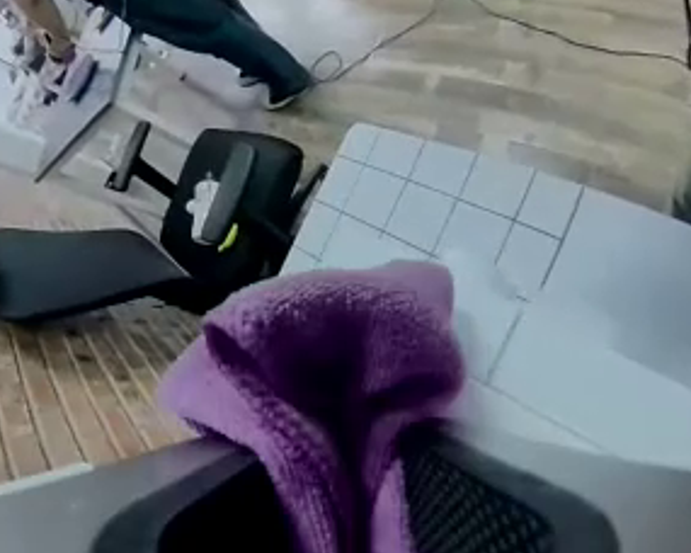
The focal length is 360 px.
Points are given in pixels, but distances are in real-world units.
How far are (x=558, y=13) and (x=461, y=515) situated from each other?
5.110ft

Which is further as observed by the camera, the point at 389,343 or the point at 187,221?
the point at 187,221

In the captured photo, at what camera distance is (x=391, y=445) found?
0.340 feet

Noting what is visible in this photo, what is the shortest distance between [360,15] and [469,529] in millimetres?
1922

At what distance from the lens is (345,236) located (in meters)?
0.456

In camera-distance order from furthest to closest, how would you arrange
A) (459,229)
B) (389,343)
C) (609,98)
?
(609,98)
(459,229)
(389,343)

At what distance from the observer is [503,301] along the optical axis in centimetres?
11.3

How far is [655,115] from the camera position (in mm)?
840

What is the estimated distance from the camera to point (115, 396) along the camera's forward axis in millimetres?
651

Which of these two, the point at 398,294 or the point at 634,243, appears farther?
the point at 634,243

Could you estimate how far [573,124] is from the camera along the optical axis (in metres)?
0.974

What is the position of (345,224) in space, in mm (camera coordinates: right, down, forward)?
(0, -66, 459)

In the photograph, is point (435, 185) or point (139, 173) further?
point (139, 173)

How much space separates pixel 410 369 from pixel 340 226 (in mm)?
372

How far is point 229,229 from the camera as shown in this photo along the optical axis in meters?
0.798

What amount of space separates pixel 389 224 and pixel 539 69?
1073 millimetres

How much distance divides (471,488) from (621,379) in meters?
0.056

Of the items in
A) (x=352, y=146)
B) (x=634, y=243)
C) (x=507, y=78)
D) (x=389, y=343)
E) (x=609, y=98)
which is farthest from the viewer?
(x=507, y=78)

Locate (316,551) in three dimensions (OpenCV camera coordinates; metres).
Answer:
(-0.007, 0.070, 0.083)

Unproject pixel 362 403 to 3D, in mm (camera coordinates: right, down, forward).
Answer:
(5, 36, 102)

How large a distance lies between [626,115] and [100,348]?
157.1 cm

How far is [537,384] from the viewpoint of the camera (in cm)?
10.3

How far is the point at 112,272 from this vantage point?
0.792 m
